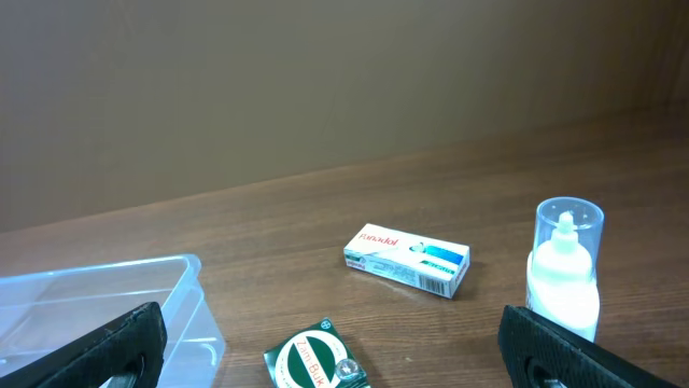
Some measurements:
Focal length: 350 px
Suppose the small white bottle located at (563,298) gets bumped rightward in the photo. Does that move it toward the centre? no
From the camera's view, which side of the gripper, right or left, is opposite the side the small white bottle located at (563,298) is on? left
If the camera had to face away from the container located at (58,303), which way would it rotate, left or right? right
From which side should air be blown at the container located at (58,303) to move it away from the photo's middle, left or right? right
